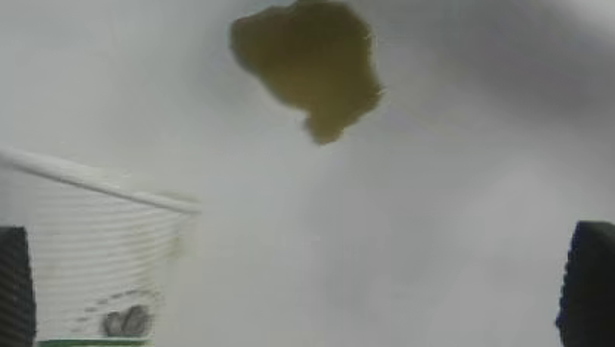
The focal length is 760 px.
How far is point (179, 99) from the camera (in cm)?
37.6
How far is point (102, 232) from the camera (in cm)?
25.9
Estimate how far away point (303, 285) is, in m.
0.360
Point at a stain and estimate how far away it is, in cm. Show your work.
Position in the image: (307, 50)
Edge pixels: (269, 8), (368, 110)
Size in pixels = sqrt((368 - 269)**2 + (110 - 8)**2) = 142 px
True size ~ 6.9 cm
Depth = focal length * true size / size in pixels = 760 * 6.9 / 142 = 36.9 cm
